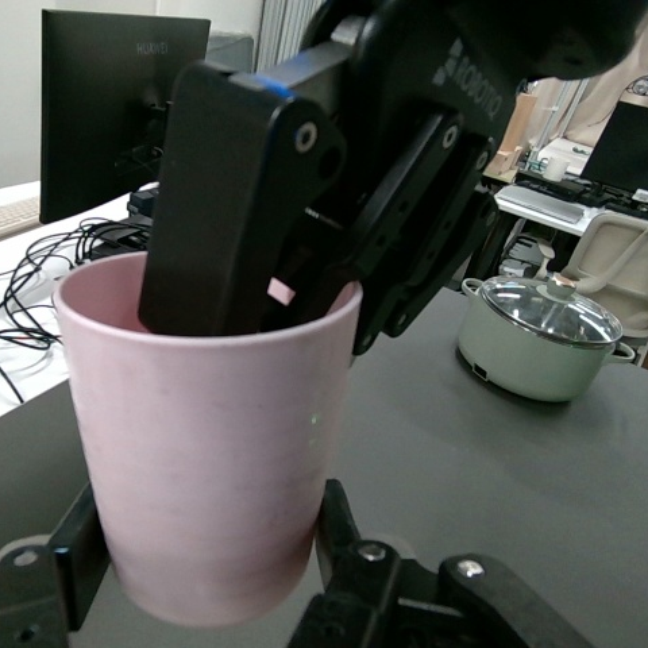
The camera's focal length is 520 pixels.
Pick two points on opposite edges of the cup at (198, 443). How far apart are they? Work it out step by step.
Physical size ≈ 5.6 cm
Opposite edges: (79, 426), (330, 463)
Size in pixels = √((330 − 79)² + (463 − 426)²) = 254 px
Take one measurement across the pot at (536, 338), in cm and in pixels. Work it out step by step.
Physical size ≈ 21.2 cm
Opposite edges: (545, 283), (548, 400)
Size in pixels = √((548 − 545)² + (400 − 283)²) = 117 px
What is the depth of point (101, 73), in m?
0.835
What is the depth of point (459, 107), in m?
0.138
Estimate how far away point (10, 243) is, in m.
1.102
